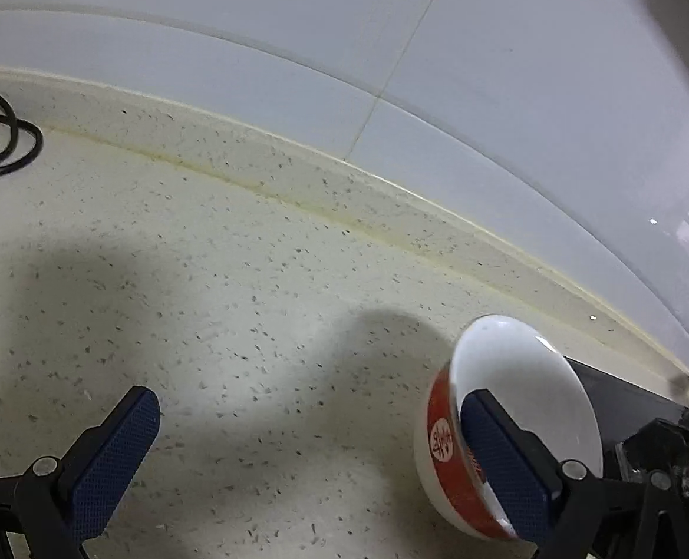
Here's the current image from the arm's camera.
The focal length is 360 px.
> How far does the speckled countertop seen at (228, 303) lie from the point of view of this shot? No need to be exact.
0.17 m.
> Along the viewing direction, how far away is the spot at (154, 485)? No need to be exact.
0.10 m.
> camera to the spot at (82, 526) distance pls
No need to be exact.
0.05 m.
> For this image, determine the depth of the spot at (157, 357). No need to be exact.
0.14 m.
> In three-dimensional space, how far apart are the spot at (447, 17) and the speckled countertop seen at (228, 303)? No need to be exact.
0.22 m.
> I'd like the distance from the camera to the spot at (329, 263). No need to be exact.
0.23 m.
